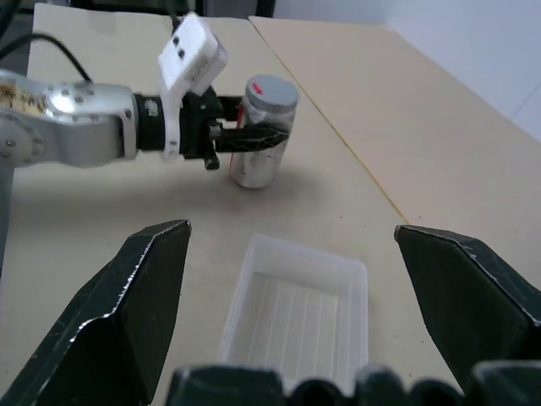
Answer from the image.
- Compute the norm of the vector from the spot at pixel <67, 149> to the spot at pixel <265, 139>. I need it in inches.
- The spot at pixel <67, 149> and the spot at pixel <265, 139> sit about 6.2 inches from each other.
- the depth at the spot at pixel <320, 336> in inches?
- The depth at the spot at pixel <320, 336> is 10.5 inches.
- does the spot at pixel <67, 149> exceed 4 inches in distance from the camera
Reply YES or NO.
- YES
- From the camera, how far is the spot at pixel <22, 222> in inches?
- The spot at pixel <22, 222> has a depth from the camera of 11.2 inches.
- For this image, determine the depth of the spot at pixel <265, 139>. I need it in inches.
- The camera's distance to the spot at pixel <265, 139> comes out to 11.7 inches.
